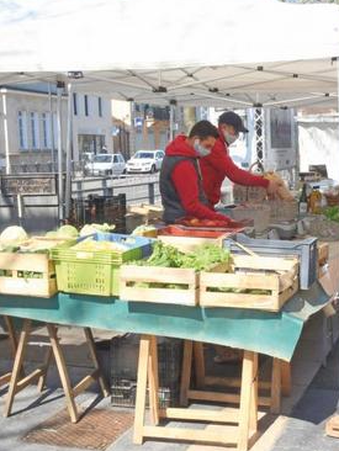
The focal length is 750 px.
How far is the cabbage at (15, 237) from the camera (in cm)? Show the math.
Edges: (0, 236), (28, 236)
Physical span ~ 23.7 cm
Span in pixels = 28 - 0 = 28 px
Distance = focal length * physical span / span in pixels = 750 * 23.7 / 28 = 634.8 cm
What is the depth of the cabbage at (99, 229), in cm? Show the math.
Edges: (79, 231), (115, 225)
Physical span ~ 30.5 cm
Span in pixels = sqrt((115 - 79)**2 + (231 - 225)**2) = 36 px
Distance = focal length * physical span / span in pixels = 750 * 30.5 / 36 = 635.4 cm
